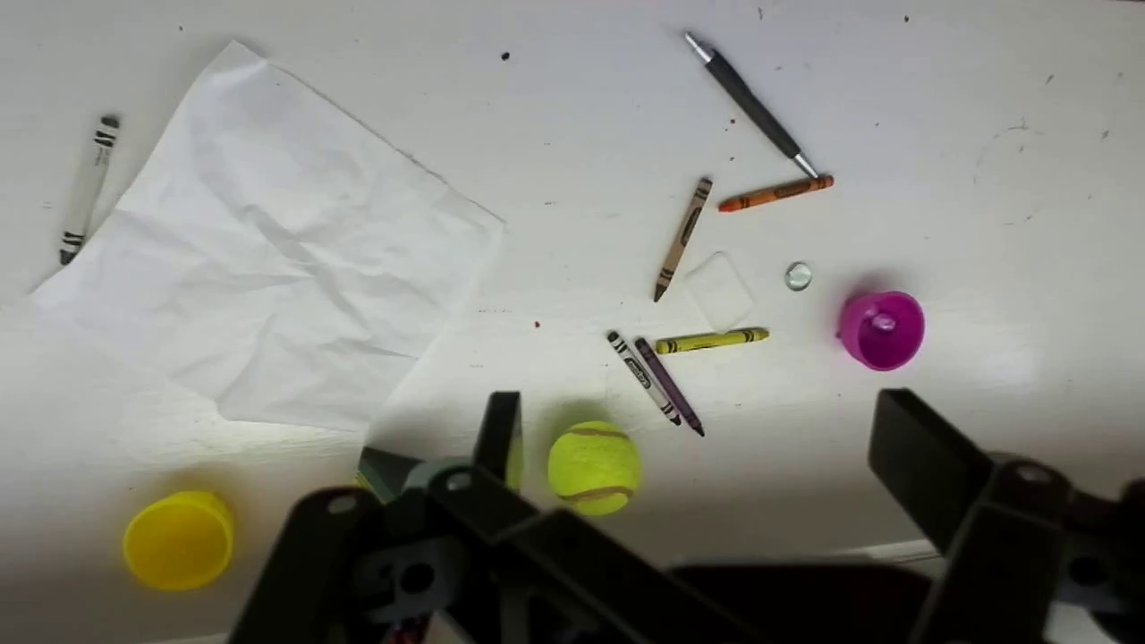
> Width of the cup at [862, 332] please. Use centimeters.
6.3 centimeters
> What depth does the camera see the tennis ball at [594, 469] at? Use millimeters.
422 millimeters
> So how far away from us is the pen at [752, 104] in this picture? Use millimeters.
451 millimeters
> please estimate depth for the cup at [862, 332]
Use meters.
0.512 meters
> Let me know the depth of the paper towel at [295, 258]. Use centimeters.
40.7 centimeters
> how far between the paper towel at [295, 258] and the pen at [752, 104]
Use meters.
0.319 meters
